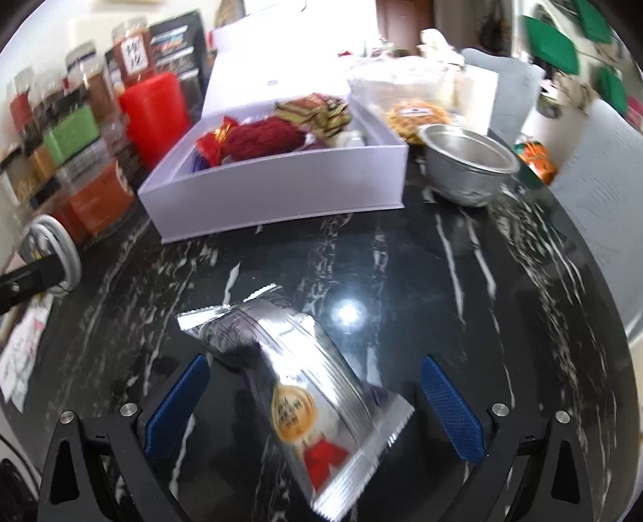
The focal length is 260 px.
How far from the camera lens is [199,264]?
18.9 centimetres

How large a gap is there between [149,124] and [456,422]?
42.9 cm

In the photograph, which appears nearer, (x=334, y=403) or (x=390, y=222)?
(x=334, y=403)

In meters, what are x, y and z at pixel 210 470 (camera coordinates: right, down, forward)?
(-0.057, 0.106, 0.090)

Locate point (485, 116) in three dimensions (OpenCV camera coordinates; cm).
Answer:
(24.2, -21.9, 28.0)

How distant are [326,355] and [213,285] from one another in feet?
0.377

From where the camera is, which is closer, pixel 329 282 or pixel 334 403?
pixel 334 403

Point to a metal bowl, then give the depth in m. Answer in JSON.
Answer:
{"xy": [466, 168], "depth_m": 0.173}

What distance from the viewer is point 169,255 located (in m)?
0.200

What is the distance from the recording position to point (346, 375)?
9.0 cm

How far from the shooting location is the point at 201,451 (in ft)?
0.318

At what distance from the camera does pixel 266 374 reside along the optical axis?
9.1 cm

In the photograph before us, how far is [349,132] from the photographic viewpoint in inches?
10.30

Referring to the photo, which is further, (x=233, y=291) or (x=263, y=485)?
(x=233, y=291)

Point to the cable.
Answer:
(53,243)

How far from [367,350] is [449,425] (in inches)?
2.63

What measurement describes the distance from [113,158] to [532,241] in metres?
0.457

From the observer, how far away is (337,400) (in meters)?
0.081

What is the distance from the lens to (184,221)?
0.200 meters

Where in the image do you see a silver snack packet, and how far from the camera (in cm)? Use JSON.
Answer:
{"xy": [303, 369], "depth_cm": 8.8}
